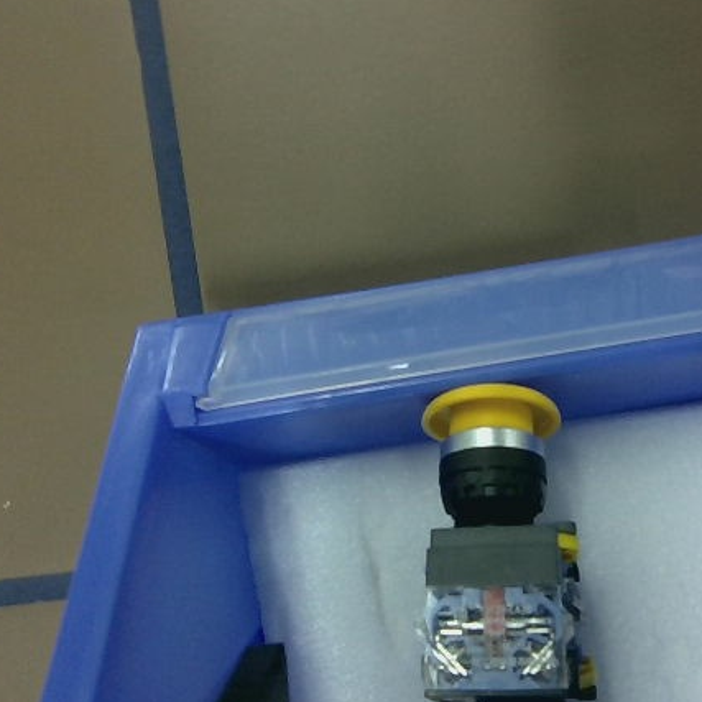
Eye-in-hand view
- Is the fingertip distance to the yellow button at pixel (495, 538) shorter than 7.8 centimetres?
- yes
- Which way is the blue bin at pixel (99, 632) from the hand, and how far along each of the hand's axes?
- Shift 8.9 centimetres to the left, 0.4 centimetres up and 0.4 centimetres forward.
